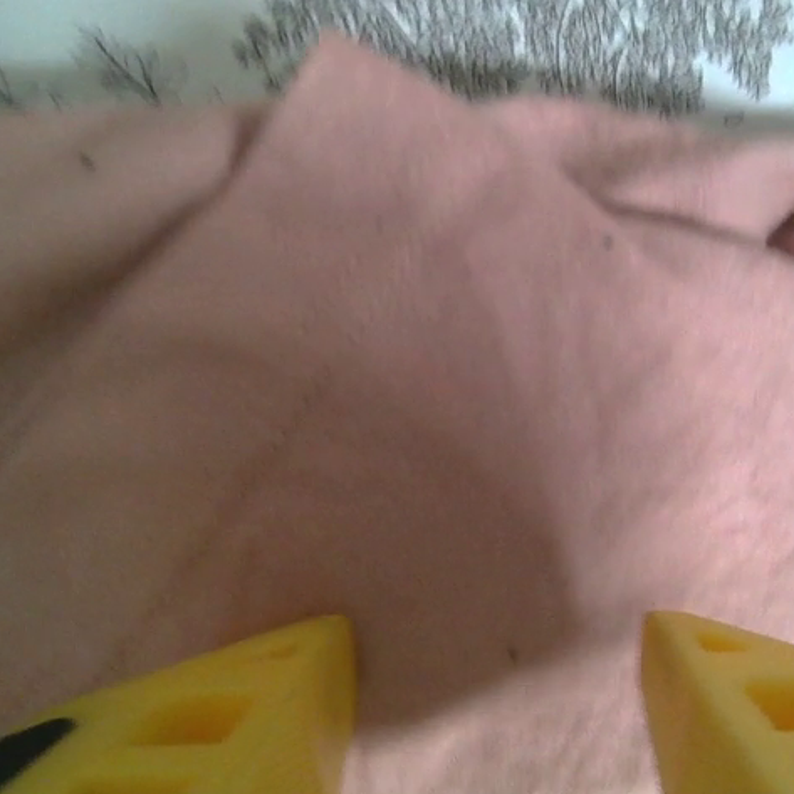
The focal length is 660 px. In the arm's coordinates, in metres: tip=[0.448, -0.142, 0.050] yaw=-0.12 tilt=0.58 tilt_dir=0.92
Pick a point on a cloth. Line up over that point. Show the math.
Cloth: pixel (489, 381)
Spot straight below the gripper: (486, 632)
Error right in the picture ≈ 0.001 m
Error up in the picture ≈ 0.037 m
Picture right, in the arm's axes = (cos(yaw), sin(yaw)) = (cos(-0.12), sin(-0.12)) = (0.993, -0.120)
Picture up, in the arm's axes = (-sin(yaw), cos(yaw)) = (0.120, 0.993)
Move = error right * picture right + error up * picture up = 0.001 * (0.993, -0.120) + 0.037 * (0.120, 0.993) = (0.005, 0.037) m
New position = tip + move = (0.448, -0.142) + (0.005, 0.037) = (0.453, -0.105) m
Distance to move = sqrt(0.005^2 + 0.037^2) = 0.037 m
Lined up to begin with (within 0.02 m)? 0.037 >= 0.02, so no
